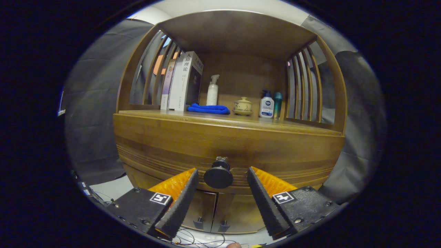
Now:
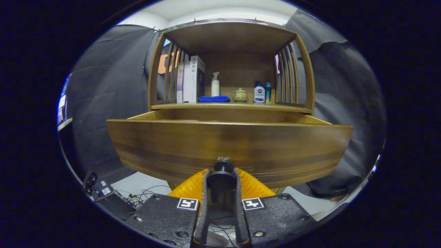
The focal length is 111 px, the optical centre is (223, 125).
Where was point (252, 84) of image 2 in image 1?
[258, 93]
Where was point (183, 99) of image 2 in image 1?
[168, 105]
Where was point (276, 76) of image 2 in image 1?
[288, 86]
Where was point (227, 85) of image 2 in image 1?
[227, 93]
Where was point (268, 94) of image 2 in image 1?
[278, 107]
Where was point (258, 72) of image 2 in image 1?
[266, 79]
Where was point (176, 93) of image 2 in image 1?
[161, 97]
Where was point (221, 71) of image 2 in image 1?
[221, 74]
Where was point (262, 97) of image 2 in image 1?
[270, 112]
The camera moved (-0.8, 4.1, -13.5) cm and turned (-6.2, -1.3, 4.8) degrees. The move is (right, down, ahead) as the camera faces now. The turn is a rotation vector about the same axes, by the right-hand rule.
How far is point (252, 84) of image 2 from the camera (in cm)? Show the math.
In image 1: (258, 93)
Lens distortion: too large to triangulate
Depth ≈ 59.1 cm
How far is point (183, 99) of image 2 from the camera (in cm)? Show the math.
In image 1: (168, 105)
Lens distortion: too large to triangulate
Depth ≈ 49.1 cm
